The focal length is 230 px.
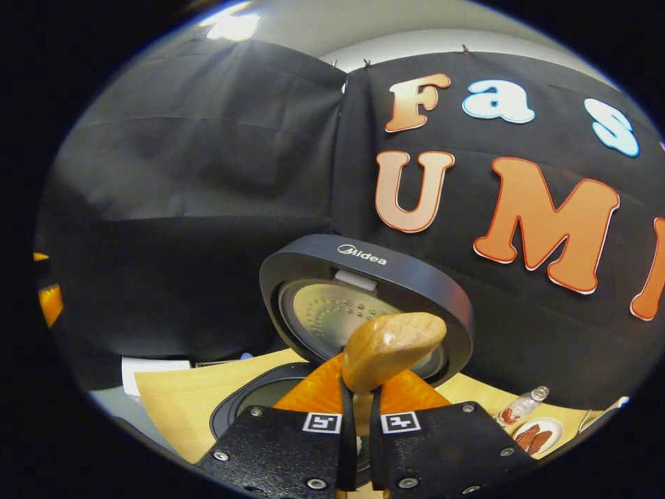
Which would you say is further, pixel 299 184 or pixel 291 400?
pixel 299 184

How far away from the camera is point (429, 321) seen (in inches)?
3.17

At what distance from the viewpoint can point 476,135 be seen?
0.475m

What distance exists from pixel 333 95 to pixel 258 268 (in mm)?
1152

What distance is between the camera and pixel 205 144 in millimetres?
745

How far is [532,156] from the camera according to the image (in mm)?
350

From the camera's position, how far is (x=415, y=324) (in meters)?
0.080

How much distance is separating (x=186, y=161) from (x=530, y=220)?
47.33 inches

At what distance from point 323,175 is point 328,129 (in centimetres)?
31.5

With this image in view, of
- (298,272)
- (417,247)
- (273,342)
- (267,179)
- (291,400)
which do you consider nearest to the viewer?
(291,400)

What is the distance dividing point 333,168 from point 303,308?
107.5 cm

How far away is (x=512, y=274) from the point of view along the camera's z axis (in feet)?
1.423

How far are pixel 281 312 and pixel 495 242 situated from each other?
548 millimetres

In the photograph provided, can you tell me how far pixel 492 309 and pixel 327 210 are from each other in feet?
3.189

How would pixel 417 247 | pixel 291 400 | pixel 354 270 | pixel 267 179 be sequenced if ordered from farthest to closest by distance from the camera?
pixel 267 179
pixel 417 247
pixel 354 270
pixel 291 400

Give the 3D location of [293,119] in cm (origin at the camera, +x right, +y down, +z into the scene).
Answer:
(-22.1, -74.6, 94.2)

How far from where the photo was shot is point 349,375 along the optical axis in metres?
0.087

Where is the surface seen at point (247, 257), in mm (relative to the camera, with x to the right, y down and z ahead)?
(-383, 39, 949)

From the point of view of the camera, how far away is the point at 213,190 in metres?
0.824

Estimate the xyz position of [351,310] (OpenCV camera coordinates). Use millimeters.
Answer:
(17, 65, 203)

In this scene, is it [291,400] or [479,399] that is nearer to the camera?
[291,400]

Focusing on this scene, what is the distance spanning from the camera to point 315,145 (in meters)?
1.086
